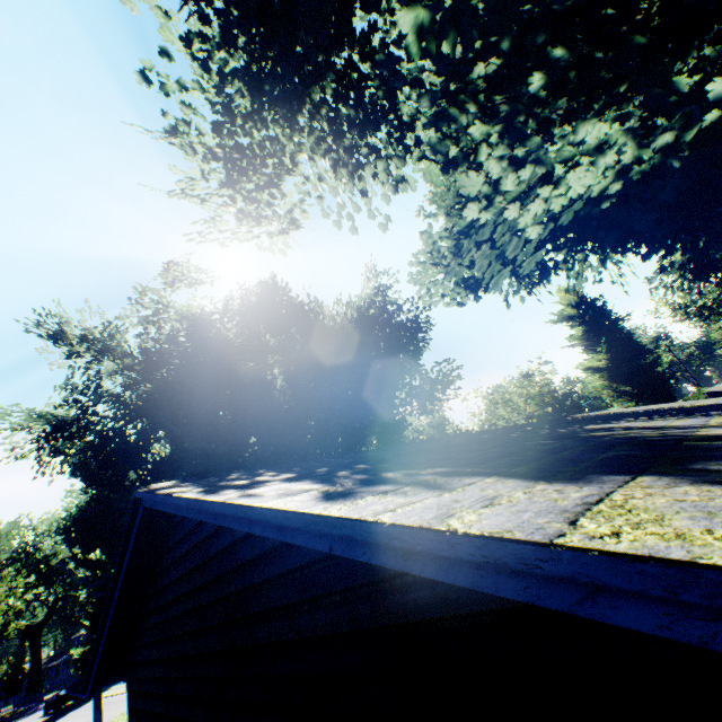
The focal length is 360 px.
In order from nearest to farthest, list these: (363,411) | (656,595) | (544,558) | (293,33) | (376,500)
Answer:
(656,595), (544,558), (376,500), (293,33), (363,411)

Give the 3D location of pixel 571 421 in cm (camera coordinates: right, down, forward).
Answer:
(557, 160, 955)

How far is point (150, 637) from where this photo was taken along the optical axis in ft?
19.8

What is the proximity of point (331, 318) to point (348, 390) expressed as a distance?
661 cm

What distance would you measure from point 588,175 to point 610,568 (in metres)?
5.87

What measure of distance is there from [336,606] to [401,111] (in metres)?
9.11

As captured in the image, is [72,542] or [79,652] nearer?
[72,542]

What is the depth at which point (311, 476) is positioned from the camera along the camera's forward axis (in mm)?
3523

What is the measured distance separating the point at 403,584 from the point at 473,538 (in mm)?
1232

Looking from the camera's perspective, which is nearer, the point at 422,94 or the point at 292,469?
the point at 292,469

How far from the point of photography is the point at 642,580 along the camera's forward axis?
2.70 feet

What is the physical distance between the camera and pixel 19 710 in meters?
56.8

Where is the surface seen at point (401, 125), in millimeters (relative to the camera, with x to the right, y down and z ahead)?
(848, -4983, 7648)

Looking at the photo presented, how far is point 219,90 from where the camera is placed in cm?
649

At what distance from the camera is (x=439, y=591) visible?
1.93 m

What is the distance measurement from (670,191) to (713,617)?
1025 cm

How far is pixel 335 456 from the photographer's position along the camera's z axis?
22.0 feet

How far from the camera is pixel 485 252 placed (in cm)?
876

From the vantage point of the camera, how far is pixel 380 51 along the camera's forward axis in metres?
6.96

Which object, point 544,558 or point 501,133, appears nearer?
point 544,558

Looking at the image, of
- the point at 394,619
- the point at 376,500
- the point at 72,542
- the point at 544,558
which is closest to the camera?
the point at 544,558

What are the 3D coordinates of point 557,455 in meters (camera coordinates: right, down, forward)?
(1.53, 0.73, 2.81)

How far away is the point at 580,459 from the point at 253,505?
7.09 ft
